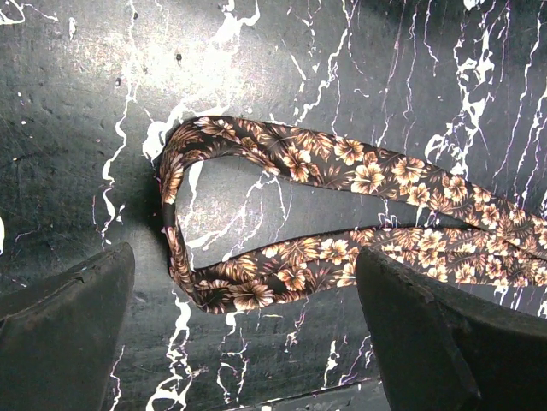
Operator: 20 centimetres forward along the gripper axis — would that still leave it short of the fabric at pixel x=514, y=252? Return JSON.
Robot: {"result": false}
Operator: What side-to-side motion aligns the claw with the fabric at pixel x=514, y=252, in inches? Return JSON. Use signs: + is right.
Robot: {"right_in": 10.5}
